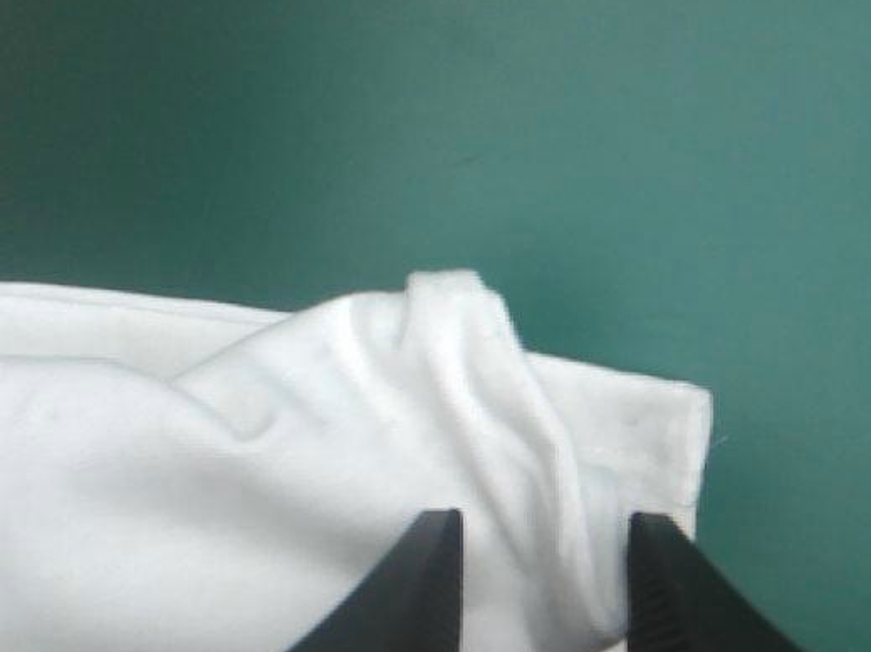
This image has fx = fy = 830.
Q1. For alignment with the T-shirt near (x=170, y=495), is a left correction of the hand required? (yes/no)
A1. yes

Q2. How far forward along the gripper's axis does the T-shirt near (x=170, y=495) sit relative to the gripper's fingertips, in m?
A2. 0.006 m

